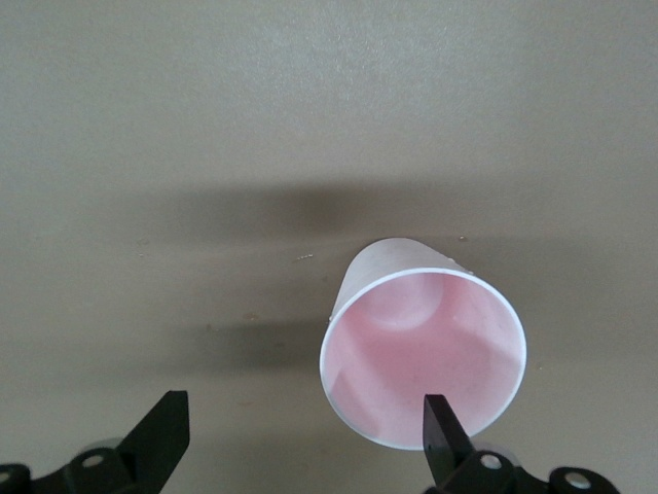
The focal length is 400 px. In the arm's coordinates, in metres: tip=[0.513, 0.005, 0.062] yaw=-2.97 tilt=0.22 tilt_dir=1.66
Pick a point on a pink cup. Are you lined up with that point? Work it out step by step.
Pink cup: pixel (418, 328)
Where the gripper would land: (316, 319)
Gap right in the picture ≈ 0.059 m
Gap up in the picture ≈ -0.003 m
Picture right, in the arm's axes = (cos(yaw), sin(yaw)) = (cos(-2.97), sin(-2.97)) = (-0.985, -0.171)
Picture up, in the arm's axes = (-sin(yaw), cos(yaw)) = (0.171, -0.985)
Move = gap right * picture right + gap up * picture up = 0.059 * (-0.985, -0.171) + (-0.003) * (0.171, -0.985) = (-0.059, -0.007) m
New position = tip + move = (0.513, 0.005) + (-0.059, -0.007) = (0.454, -0.002) m
Length of the move = sqrt((-0.059)^2 + (-0.007)^2) = 0.059 m
Lined up (within 0.02 m)? 0.059 >= 0.02, so no
